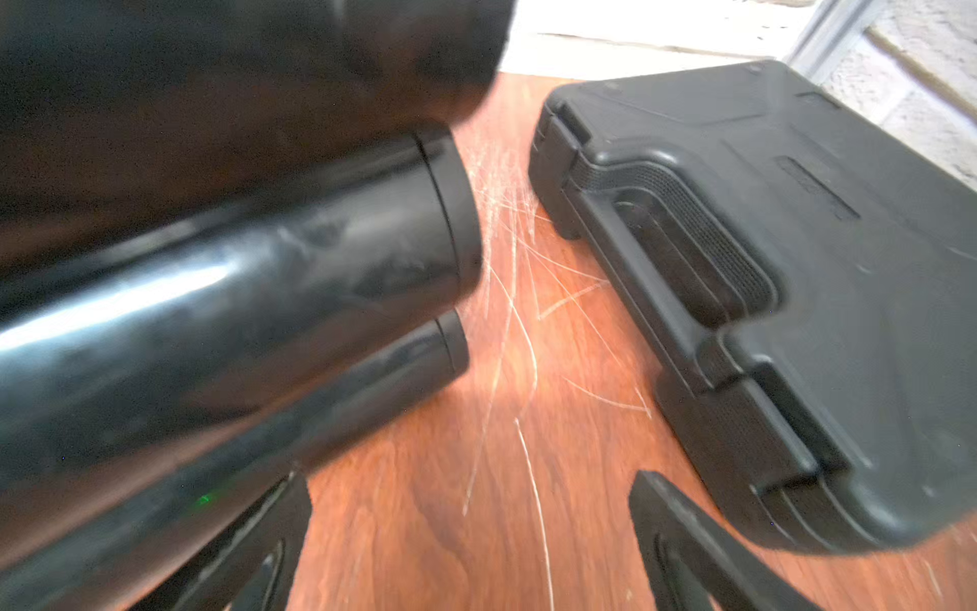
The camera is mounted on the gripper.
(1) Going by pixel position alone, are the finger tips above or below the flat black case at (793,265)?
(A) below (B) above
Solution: (A) below
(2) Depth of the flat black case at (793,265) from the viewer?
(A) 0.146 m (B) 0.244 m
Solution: (A) 0.146 m
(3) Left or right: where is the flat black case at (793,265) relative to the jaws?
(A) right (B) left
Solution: (A) right
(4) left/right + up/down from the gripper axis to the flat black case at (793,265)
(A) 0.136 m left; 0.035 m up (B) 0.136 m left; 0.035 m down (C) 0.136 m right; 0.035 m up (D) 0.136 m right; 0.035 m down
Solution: (C) 0.136 m right; 0.035 m up
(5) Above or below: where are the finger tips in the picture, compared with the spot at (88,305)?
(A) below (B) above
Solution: (A) below
